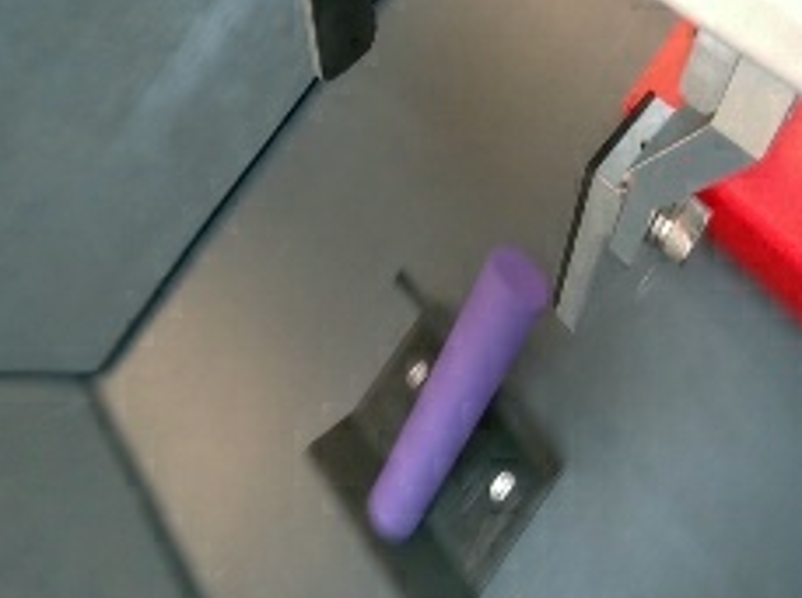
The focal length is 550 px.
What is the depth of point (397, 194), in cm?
40.5
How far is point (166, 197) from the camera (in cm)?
42.0
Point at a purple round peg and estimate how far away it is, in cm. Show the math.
Pixel: (509, 292)
Opposite edges: (429, 381), (480, 411)
Size in the image = sqrt((480 - 429)^2 + (411 - 381)^2) = 59 px
Physical size: about 2.9 cm
Depth = focal length * physical size / size in the image = 550 * 2.9 / 59 = 27.0 cm
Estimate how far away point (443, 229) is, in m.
0.391
